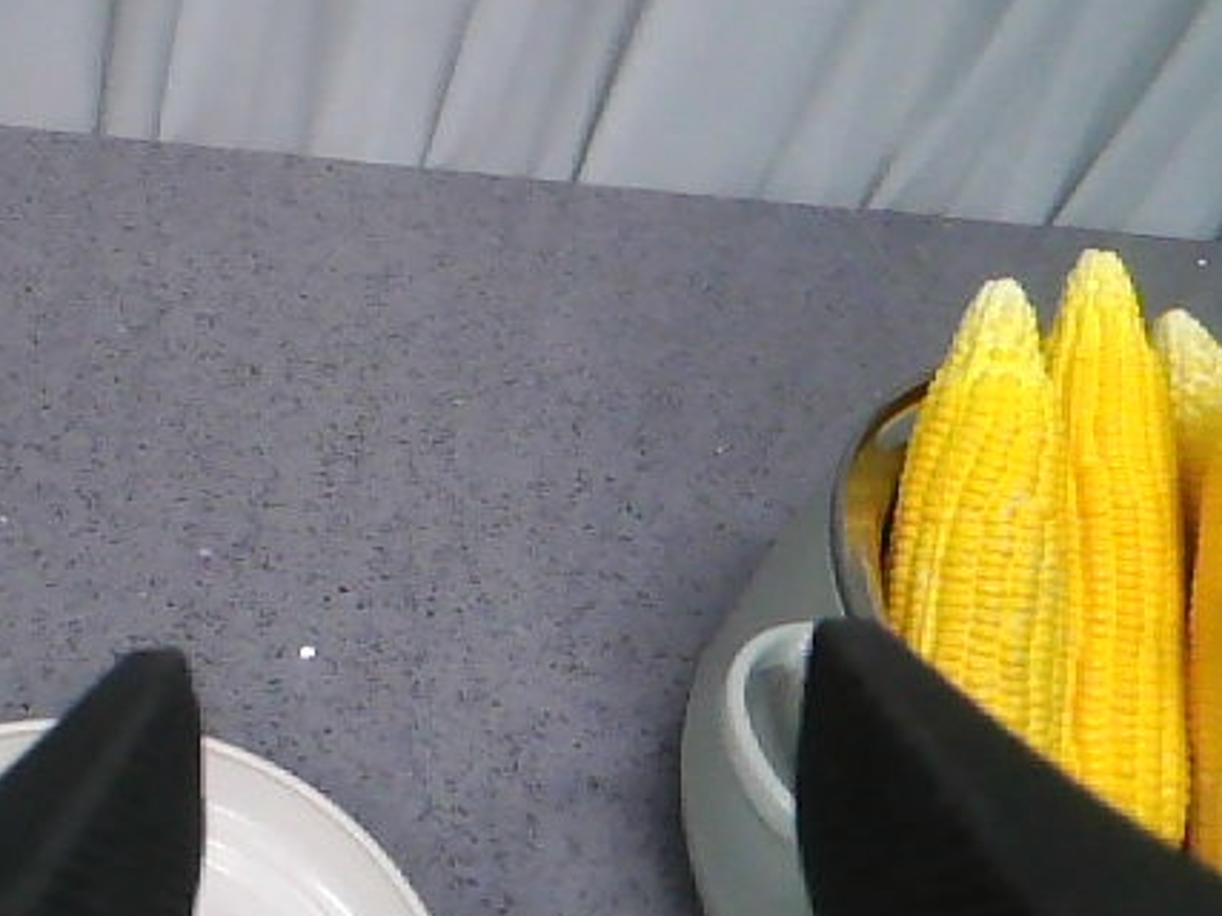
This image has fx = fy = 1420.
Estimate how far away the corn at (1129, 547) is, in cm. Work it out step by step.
Physical span ≈ 3.0 cm
Edge pixels: (1075, 550), (1184, 545)
Span in the image = √((1184 − 1075)² + (550 − 545)²) = 109 px
Distance from the camera = focal length × physical span / span in the image = 1420 × 3.0 / 109 = 39.1 cm
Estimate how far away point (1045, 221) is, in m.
0.85
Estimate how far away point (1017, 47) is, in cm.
74.2
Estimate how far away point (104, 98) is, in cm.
65.7
